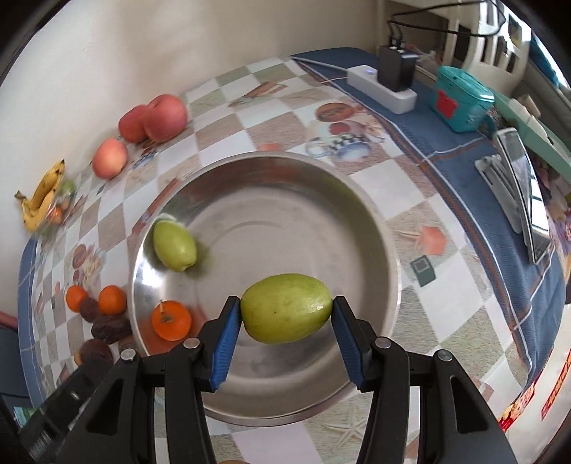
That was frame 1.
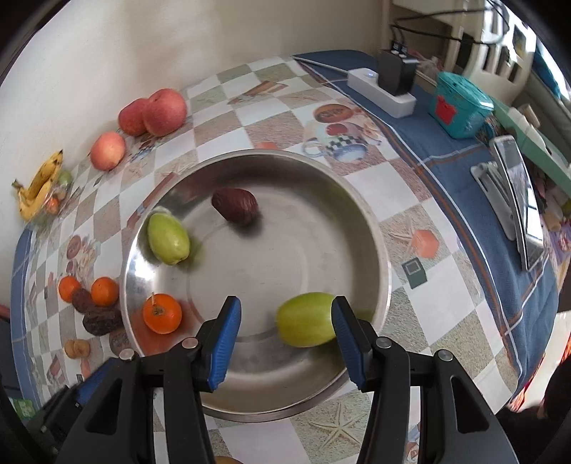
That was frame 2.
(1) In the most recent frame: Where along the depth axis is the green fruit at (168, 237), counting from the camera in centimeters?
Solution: Around 17.2 cm.
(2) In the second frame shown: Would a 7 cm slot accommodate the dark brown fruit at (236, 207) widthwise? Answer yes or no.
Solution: Yes.
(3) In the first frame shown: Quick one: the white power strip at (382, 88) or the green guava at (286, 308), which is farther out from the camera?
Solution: The white power strip.
